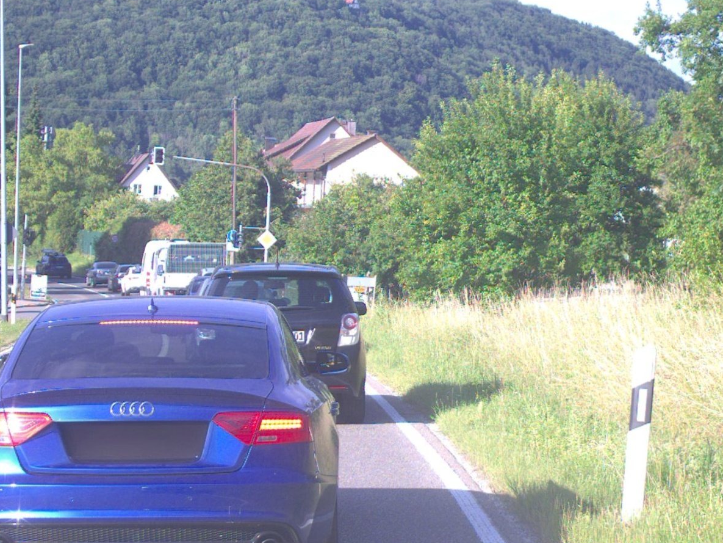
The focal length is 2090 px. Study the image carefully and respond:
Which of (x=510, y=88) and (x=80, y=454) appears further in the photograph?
(x=510, y=88)

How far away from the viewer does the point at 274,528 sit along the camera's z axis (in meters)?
8.93

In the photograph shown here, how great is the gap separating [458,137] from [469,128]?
63cm

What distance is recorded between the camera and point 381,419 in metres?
20.9

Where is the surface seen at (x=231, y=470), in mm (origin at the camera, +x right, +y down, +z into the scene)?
(-559, 848, 8994)

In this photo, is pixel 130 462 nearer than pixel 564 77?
Yes

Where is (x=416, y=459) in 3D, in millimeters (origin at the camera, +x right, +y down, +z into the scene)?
(446, 1516, 16943)

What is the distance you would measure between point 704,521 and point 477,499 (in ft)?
10.7

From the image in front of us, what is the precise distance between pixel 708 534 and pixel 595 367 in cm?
1401

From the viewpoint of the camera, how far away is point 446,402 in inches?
915

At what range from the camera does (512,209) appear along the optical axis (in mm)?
52323

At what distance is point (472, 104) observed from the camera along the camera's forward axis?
54497 millimetres

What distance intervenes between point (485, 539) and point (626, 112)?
54.8 metres

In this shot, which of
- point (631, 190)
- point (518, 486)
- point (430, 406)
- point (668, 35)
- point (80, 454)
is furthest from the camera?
point (631, 190)

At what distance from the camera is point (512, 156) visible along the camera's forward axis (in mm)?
51907

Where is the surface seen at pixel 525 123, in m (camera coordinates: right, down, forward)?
(4.11, -3.69, 52.53)

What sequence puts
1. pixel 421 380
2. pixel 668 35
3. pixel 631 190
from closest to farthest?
pixel 421 380, pixel 668 35, pixel 631 190

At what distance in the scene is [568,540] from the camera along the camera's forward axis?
449 inches

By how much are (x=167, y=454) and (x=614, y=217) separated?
186 ft

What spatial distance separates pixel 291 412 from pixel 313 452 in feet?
0.65

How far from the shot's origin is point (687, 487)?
1232cm

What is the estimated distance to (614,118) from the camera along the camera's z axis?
213ft
